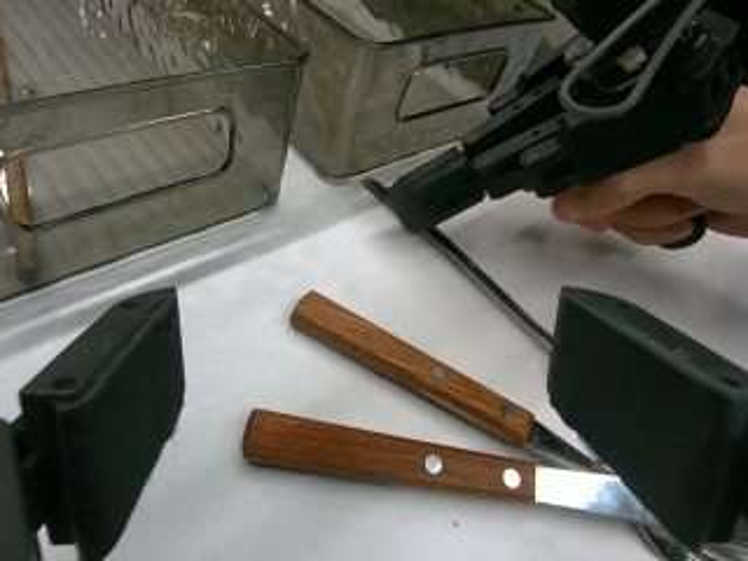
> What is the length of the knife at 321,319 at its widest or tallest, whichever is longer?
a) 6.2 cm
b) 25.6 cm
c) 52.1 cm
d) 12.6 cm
d
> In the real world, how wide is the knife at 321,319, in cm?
1.4 cm.
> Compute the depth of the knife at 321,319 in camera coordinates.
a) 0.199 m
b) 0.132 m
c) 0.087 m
a
